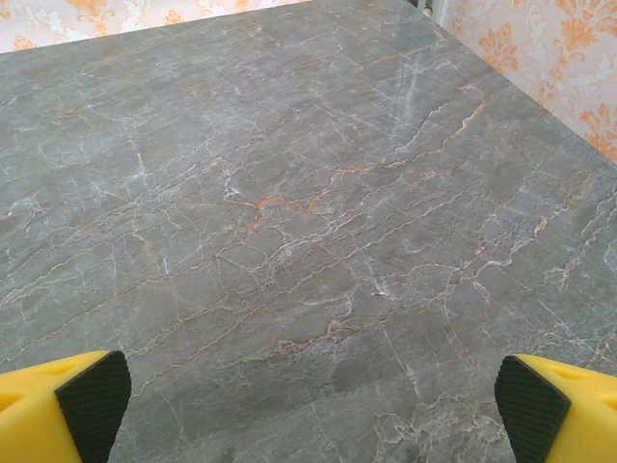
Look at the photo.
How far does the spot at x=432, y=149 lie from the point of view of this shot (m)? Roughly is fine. 0.24
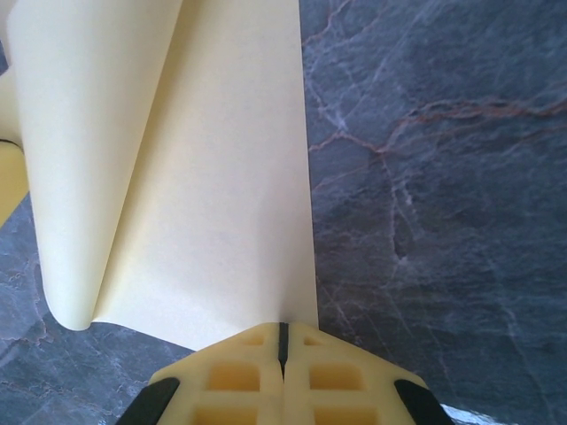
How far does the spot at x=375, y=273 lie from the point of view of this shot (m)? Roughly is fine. 0.08
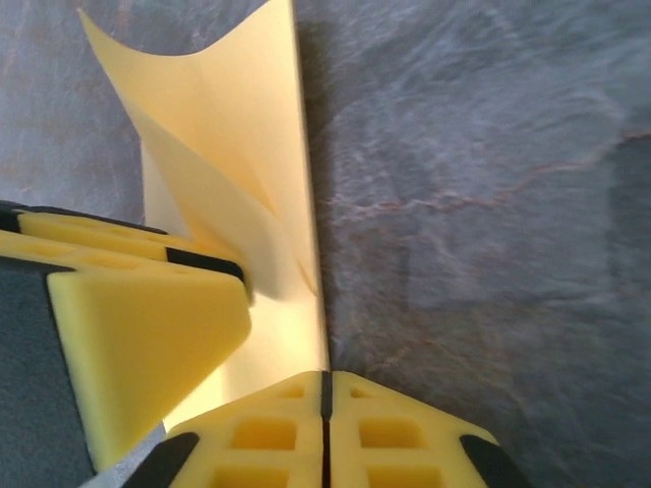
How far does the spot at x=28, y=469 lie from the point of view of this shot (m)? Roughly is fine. 0.07
